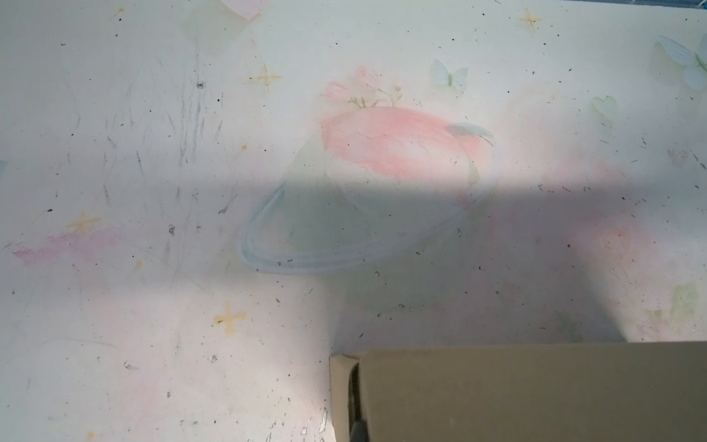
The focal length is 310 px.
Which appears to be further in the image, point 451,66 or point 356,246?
point 451,66

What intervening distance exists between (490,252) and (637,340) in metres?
0.167

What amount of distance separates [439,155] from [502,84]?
12.6 centimetres

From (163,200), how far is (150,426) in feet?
0.547

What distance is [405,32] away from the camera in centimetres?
37.6

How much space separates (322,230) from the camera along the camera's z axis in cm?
28.7

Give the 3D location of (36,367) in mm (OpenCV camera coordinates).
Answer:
(-231, 100, 231)

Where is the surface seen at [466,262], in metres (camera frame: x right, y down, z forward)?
(0.109, 0.038, 0.292)

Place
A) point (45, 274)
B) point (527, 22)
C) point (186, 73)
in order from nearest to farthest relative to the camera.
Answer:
point (45, 274)
point (186, 73)
point (527, 22)

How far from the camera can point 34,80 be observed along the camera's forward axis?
0.305 m

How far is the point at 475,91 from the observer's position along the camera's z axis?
0.360 m

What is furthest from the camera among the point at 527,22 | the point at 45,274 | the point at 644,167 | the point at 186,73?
the point at 527,22

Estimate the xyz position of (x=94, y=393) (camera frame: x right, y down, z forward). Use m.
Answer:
(-0.190, 0.118, 0.228)

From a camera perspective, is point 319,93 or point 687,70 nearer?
point 319,93

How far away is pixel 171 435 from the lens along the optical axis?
0.733 ft

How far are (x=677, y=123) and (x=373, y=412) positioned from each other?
525mm

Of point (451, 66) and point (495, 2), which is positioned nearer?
point (451, 66)

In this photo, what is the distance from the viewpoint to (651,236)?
1.068ft

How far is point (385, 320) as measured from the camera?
0.872 feet

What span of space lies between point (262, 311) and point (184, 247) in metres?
0.084

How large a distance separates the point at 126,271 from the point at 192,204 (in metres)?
0.070

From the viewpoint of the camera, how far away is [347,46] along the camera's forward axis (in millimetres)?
359

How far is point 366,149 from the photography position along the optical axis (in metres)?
0.320
